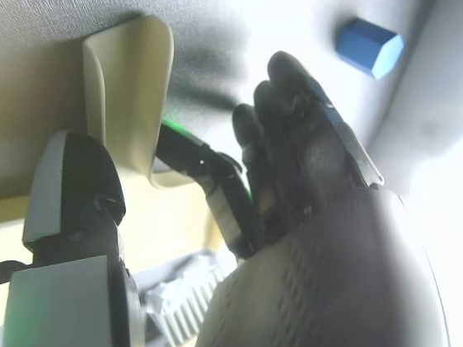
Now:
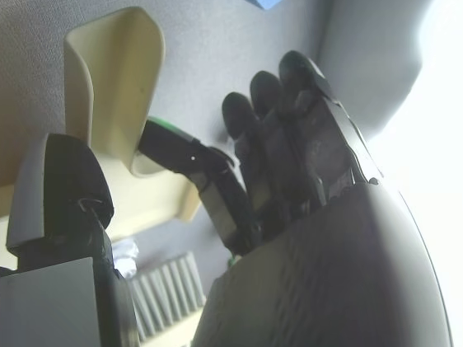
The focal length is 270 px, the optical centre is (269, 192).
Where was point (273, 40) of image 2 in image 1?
[364, 91]
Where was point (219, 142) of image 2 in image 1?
hidden
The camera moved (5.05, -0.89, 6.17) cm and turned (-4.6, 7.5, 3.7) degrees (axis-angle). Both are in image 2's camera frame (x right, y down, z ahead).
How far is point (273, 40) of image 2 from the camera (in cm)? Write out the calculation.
Match in image 1: (364, 91)
Lens distortion: small
Corrected for the turn = (364, 91) rotated by (4.6, -7.5, -3.7) degrees = (321, 65)
Shift in x = 321 - 273 = 48 px
Pixels from centre = 321 - 269 = 52 px
Depth = (focal length * move right - pixels from centre * move ahead) / shift = (270 * 5.05 - 52 * 6.17) / 48 = (1363.5 - 320.84) / 48 = 1042.66 / 48 = 21.7 cm
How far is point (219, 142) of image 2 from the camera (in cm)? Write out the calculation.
Match in image 1: hidden, so can't triangulate
Estimated depth ≈ 24.8 cm
